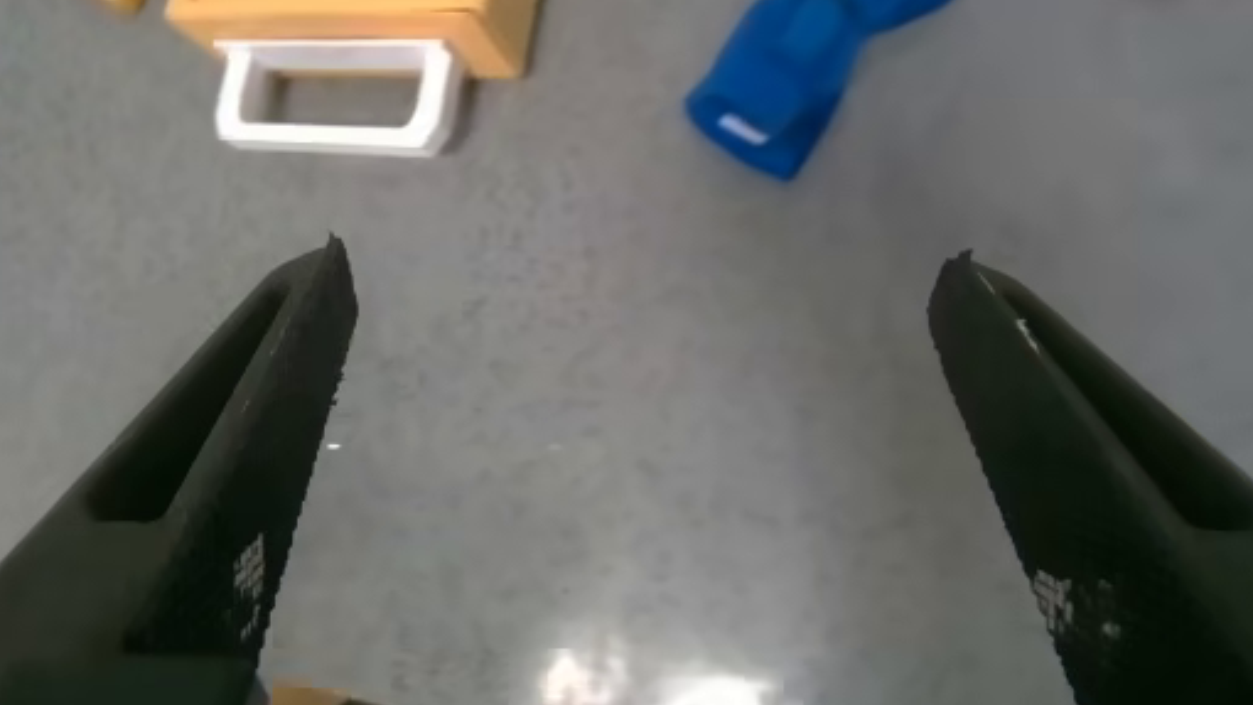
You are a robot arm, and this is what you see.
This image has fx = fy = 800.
the handle, width
A) 11.3 centimetres B) 6.3 centimetres
B) 6.3 centimetres
camera to the handle distance pls
A) 46.7 centimetres B) 82.8 centimetres
A) 46.7 centimetres
